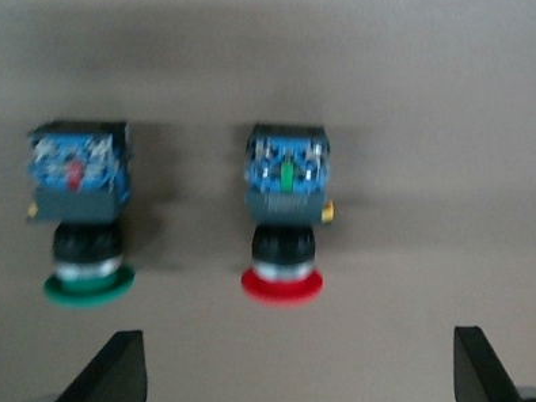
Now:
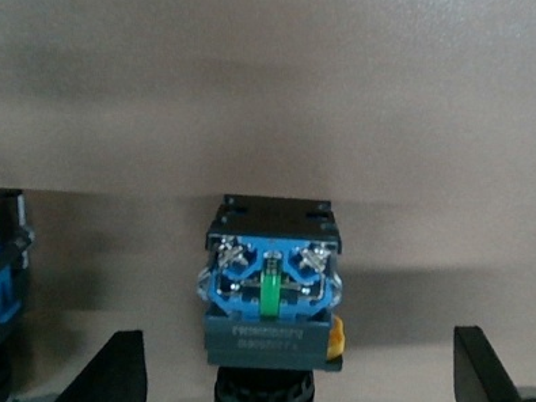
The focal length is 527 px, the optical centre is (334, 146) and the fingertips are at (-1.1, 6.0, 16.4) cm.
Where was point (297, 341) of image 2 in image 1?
[303, 207]
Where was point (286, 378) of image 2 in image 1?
[297, 232]
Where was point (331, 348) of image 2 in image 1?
[325, 214]
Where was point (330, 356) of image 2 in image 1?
[325, 219]
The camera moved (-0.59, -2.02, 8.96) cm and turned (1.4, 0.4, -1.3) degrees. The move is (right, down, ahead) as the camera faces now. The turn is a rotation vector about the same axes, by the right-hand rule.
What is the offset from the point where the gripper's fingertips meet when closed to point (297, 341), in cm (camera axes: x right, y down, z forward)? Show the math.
Same point in image 1: (303, 207)
Lens distortion: small
Corrected for the turn = (303, 207) rotated by (-1.4, -0.4, 1.3) degrees = (298, 219)
Disparity in y = 219 - 341 = -122 px
Pixels from centre = 219 - 146 = 73 px
Depth = (focal length * move down - pixels from centre * move ahead) / disparity = (527 * (-2.02) - 73 * 8.96) / (-122) = (-1064.54 - 654.08) / (-122) = -1718.62 / (-122) = 14.1 cm
Right of the camera = (x - centre x) * depth / focal length = (297 - 334) * 14.1 / 527 = -1.0 cm
Down from the camera = (y - centre y) * depth / focal length = (341 - 146) * 14.1 / 527 = 5.2 cm
Offset = (right, down, depth) - fingertips = (-1.0, 5.2, 14.1) - (-1.1, 6.0, 16.4) = (0.1, -0.8, -2.3) cm
Between the fingers? maybe
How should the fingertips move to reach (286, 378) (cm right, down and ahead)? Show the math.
Same point in image 1: (297, 232)
Lens distortion: small
Corrected for the turn = (297, 232) rotated by (-1.4, -0.4, 1.3) degrees = (291, 244)
Disparity in y = 244 - 378 = -134 px
Pixels from centre = 244 - 146 = 98 px
Depth = (focal length * move down - pixels from centre * move ahead) / disparity = (527 * (-2.02) - 98 * 8.96) / (-134) = (-1064.54 - 878.08) / (-134) = -1942.62 / (-134) = 14.5 cm
Right of the camera = (x - centre x) * depth / focal length = (286 - 334) * 14.5 / 527 = -1.3 cm
Down from the camera = (y - centre y) * depth / focal length = (378 - 146) * 14.5 / 527 = 6.4 cm
Offset = (right, down, depth) - fingertips = (-1.3, 6.4, 14.5) - (-1.1, 6.0, 16.4) = (-0.2, 0.4, -1.9) cm
Between the fingers? yes
